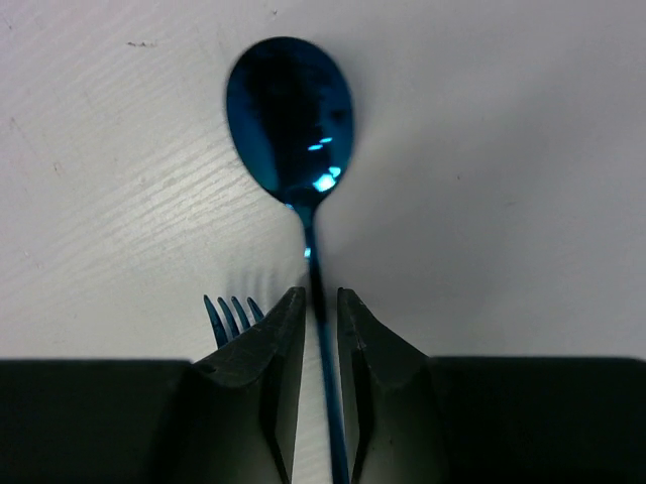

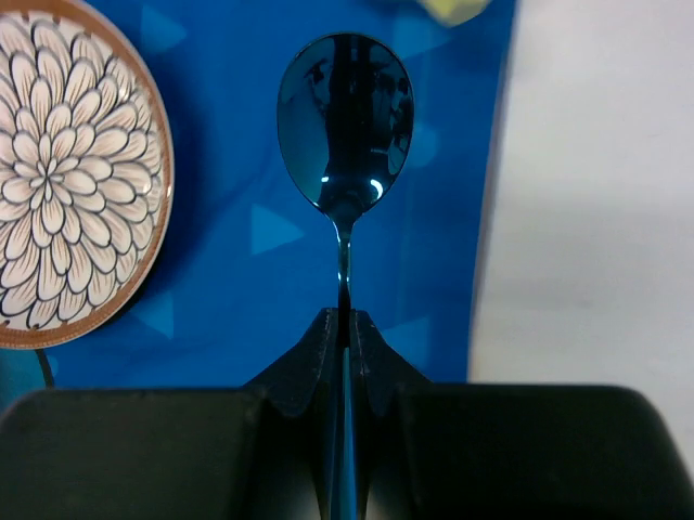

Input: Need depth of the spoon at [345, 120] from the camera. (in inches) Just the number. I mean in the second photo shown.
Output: 5.2
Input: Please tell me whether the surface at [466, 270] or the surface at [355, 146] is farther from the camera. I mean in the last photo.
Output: surface at [466, 270]
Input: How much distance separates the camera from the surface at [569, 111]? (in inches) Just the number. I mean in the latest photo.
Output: 8.8
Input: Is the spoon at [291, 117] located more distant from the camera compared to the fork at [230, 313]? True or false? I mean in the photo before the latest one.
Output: false
